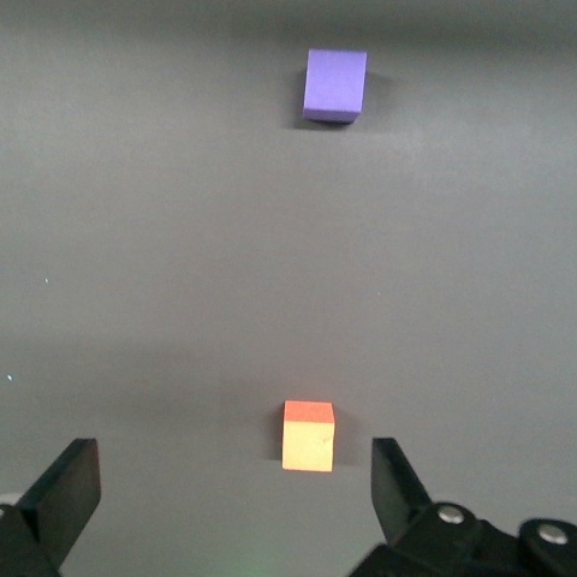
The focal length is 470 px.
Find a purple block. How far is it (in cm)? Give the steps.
Location: (334, 71)
Opposite edges: (305, 83), (363, 88)
Size in pixels = √((363 − 305)² + (88 − 83)²) = 58 px
Physical size ≈ 6.0 cm
Distance = focal length × physical size / size in pixels = 470 × 6.0 / 58 = 48.6 cm
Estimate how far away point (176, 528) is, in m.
0.66
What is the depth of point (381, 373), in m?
0.59
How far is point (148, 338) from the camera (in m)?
0.61
